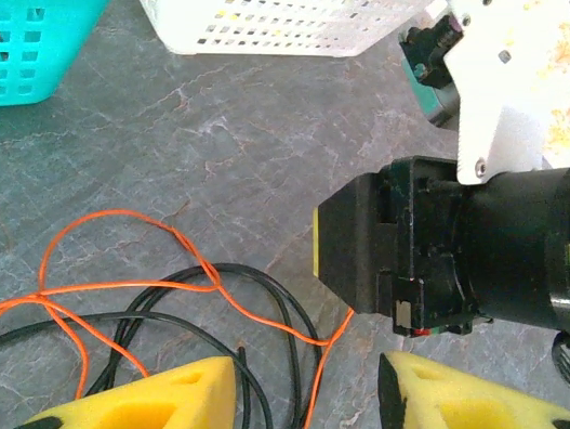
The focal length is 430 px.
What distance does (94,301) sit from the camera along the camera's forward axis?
0.626 ft

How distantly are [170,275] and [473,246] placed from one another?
0.458ft

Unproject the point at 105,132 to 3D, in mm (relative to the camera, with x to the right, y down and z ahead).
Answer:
(-98, -45, 236)

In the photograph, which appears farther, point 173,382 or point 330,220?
point 330,220

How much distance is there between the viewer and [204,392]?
73 millimetres

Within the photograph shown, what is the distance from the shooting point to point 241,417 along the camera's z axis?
7.61 inches

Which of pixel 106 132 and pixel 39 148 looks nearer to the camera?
pixel 39 148

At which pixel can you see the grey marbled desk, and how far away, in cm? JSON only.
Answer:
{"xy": [229, 140], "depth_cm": 27.5}

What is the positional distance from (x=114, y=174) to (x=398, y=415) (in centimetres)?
19.5

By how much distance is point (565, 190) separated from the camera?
121 millimetres

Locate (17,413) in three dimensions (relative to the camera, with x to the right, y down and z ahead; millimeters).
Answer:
(-99, 74, 159)

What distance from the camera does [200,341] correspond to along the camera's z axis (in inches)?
7.99

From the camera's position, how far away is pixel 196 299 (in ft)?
0.697

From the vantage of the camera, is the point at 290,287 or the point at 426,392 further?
the point at 290,287

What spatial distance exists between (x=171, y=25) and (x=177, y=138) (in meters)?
0.070

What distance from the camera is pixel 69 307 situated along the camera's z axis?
0.185m

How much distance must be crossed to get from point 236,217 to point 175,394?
17.8 centimetres

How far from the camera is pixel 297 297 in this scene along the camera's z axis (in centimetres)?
24.0
